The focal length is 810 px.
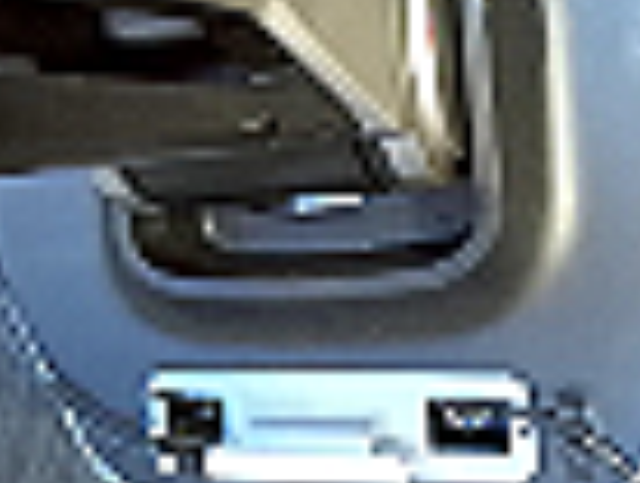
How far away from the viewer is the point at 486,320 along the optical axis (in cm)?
40.9

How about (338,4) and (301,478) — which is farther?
(301,478)

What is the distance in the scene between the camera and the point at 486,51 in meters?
0.385

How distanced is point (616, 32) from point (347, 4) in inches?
6.09

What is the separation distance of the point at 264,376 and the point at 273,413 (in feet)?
0.069

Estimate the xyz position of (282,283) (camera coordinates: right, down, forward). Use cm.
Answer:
(-2.0, 2.2, 42.9)

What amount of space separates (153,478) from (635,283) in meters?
0.295

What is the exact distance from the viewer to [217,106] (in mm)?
252

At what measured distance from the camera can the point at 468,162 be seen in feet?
1.312

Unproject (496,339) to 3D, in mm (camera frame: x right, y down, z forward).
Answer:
(89, 49, 409)

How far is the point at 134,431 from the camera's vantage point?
1.602 ft

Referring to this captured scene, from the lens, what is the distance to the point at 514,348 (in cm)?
40.6

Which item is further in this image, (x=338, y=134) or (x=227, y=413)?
(x=227, y=413)

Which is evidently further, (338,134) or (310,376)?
(310,376)

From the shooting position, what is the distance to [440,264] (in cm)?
40.3

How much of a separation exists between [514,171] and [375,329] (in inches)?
4.27

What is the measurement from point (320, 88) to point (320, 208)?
0.608 feet

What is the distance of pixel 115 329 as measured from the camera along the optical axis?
0.492m

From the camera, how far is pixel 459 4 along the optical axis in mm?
382

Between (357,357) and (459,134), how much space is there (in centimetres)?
13.2

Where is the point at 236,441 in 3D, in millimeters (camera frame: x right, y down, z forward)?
(-47, 113, 458)
